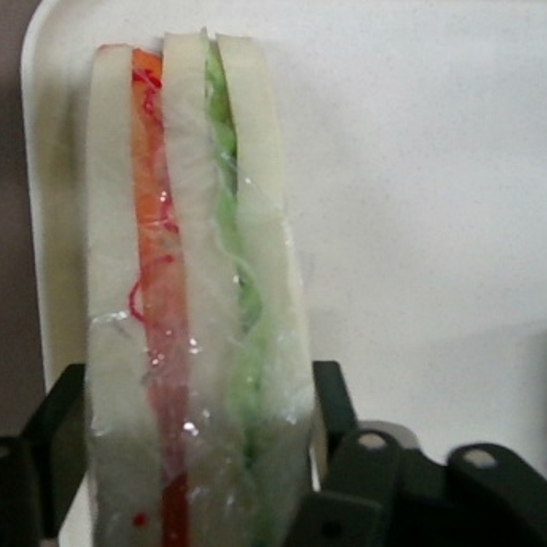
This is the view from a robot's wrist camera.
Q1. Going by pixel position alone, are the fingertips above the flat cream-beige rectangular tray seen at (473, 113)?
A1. no

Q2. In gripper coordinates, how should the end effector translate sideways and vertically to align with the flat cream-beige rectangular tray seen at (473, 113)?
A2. right: 0.074 meters, then up: 0.068 meters

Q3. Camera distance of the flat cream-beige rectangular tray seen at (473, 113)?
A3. 0.204 meters

